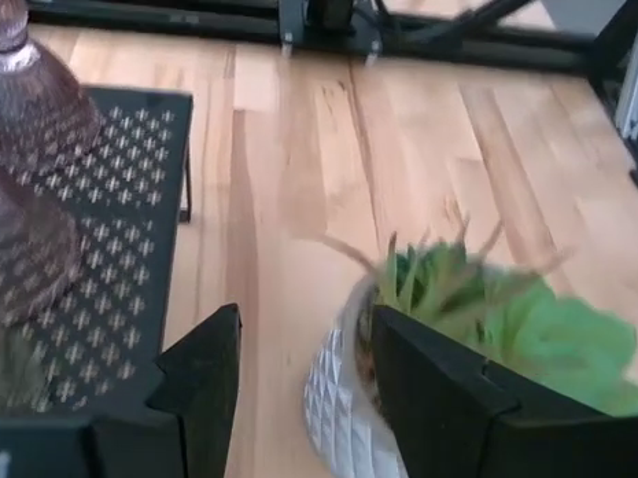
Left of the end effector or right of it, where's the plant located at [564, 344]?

right

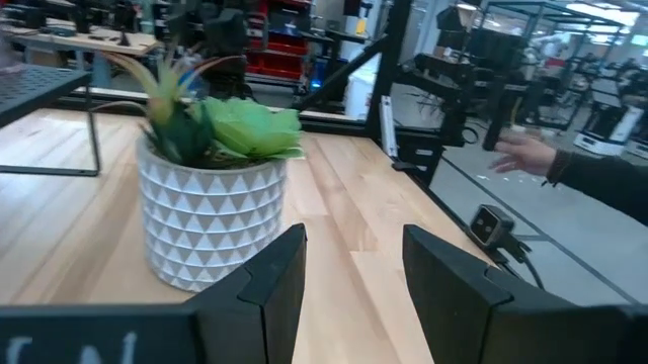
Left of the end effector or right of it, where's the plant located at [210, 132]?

left

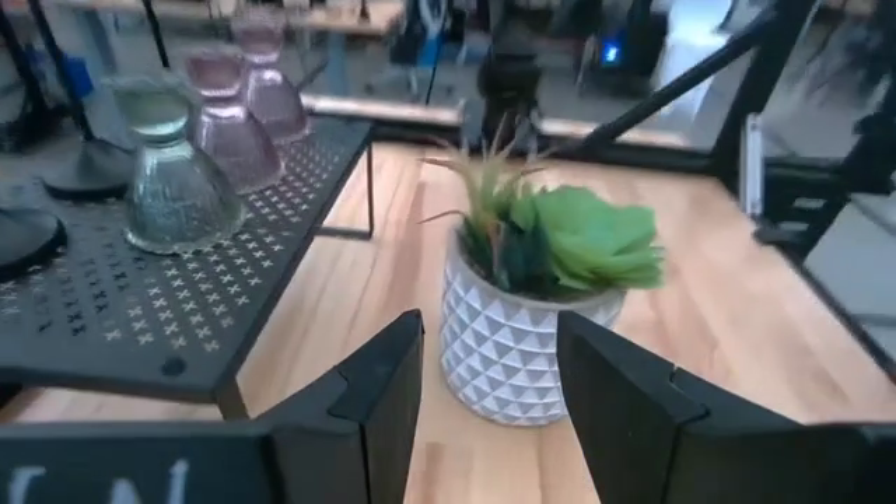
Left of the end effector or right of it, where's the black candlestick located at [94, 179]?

left

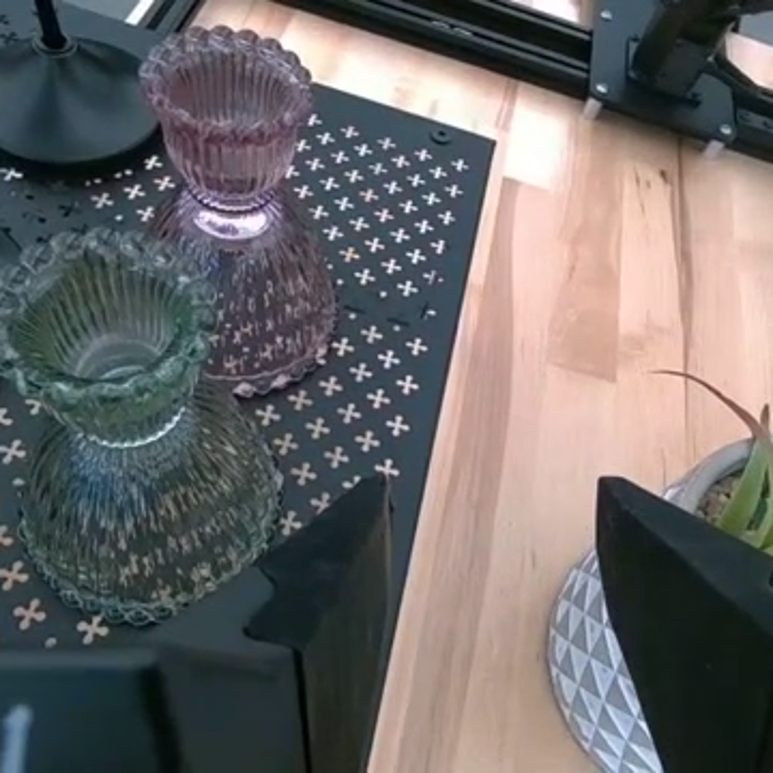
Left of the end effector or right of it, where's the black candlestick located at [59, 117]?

left

